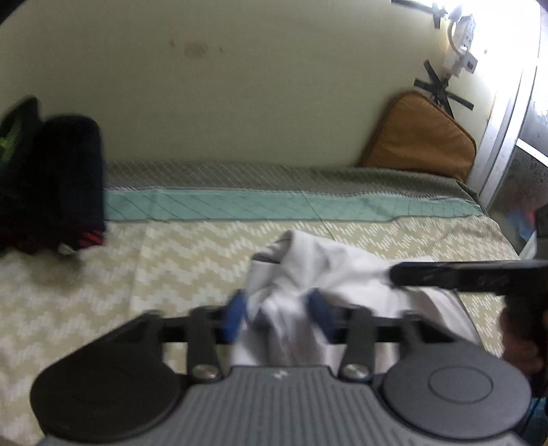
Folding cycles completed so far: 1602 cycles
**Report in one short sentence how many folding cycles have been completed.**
So far, 1602 folding cycles have been completed.

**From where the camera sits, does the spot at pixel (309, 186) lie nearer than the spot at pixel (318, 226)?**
no

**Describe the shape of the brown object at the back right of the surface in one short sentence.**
It has a rounded, dome-like shape.

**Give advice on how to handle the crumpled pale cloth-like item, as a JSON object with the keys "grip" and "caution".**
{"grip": "pinch a raised fold gently between the fingers", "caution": "lift slowly so it does not snag or drag the cover beneath it"}

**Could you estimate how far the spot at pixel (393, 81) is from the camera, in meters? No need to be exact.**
0.40

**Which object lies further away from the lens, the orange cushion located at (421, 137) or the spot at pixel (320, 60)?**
orange cushion located at (421, 137)

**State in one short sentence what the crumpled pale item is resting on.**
It is resting on a surface with a beige, patterned covering.

